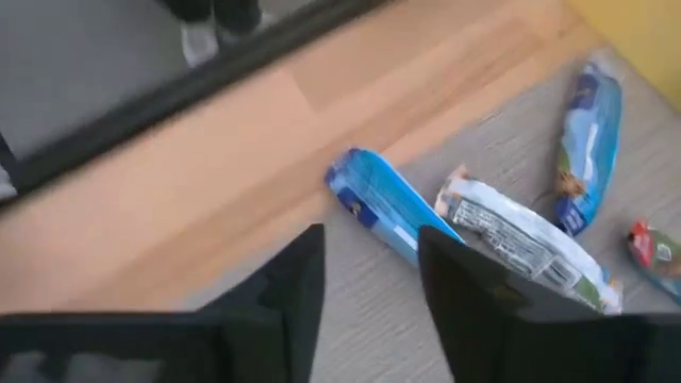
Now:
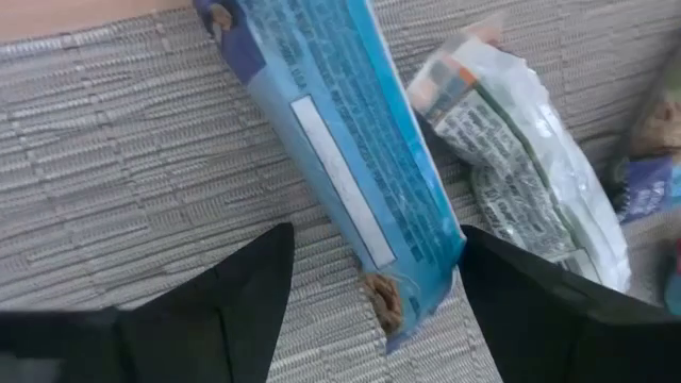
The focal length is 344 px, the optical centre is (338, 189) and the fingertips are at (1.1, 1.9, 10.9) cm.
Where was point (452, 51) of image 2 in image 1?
[447, 188]
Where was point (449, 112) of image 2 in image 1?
[456, 211]
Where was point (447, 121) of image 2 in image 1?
[457, 216]
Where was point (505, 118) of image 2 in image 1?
[482, 206]
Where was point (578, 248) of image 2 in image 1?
[554, 254]
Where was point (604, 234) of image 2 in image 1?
[565, 243]
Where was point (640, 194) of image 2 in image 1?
[567, 218]
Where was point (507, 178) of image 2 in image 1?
[496, 231]
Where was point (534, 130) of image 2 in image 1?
[497, 208]
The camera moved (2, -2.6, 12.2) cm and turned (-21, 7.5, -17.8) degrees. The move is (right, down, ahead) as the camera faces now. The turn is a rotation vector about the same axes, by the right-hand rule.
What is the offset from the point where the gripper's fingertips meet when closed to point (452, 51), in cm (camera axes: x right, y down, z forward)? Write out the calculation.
In image 1: (447, 188)
Lens distortion: small
Corrected for the turn = (447, 188) rotated by (21, -7.5, 17.8) degrees = (419, 88)
Shift in y = 88 - 51 = 37 px
Pixels from centre = 88 - 189 = -101 px
Depth = (focal length * move down - pixels from centre * move ahead) / shift = (344 * (-2.6) - (-101) * 12.2) / 37 = (-894.4 - (-1232.2)) / 37 = 337.8 / 37 = 9.1 cm
Right of the camera = (x - centre x) * depth / focal length = (452 - 338) * 9.1 / 344 = 3.0 cm
Down from the camera = (y - centre y) * depth / focal length = (51 - 189) * 9.1 / 344 = -3.7 cm
From the fingertips = (right, down, depth) - fingertips = (3.0, -3.7, 9.1) - (1.1, 1.9, 10.9) = (1.9, -5.6, -1.8) cm
Would closing now pinch that exact spot? no
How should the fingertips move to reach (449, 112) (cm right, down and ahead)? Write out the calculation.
In image 1: (456, 211)
Lens distortion: small, but there's too little parallax to triangulate reliably
Depth by eye ~ 9.4 cm
Right of the camera = (x - centre x) * depth / focal length = (449 - 338) * 9.4 / 344 = 3.0 cm
Down from the camera = (y - centre y) * depth / focal length = (112 - 189) * 9.4 / 344 = -2.1 cm
From the fingertips = (right, down, depth) - fingertips = (3.0, -2.1, 9.4) - (1.1, 1.9, 10.9) = (1.9, -4.0, -1.5) cm
Would closing now pinch that exact spot? no
